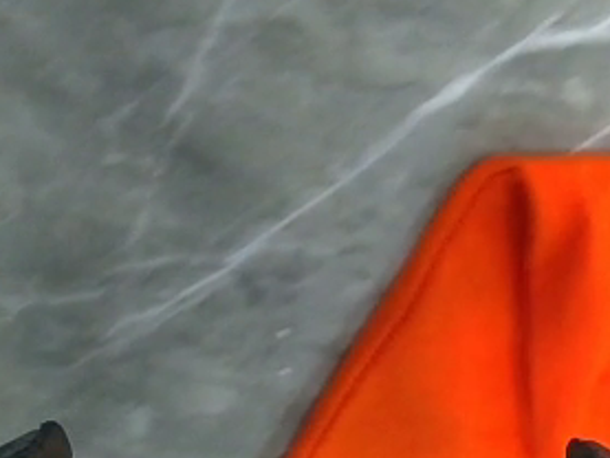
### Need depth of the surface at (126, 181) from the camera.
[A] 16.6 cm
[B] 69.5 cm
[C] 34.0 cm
A

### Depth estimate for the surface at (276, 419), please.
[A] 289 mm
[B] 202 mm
B

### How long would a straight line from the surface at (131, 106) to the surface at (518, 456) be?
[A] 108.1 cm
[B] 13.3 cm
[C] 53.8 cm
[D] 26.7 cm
B

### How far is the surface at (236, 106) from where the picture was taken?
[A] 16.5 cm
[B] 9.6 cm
A

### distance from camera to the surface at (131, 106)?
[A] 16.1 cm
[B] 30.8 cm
A

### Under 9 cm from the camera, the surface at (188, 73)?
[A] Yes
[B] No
B

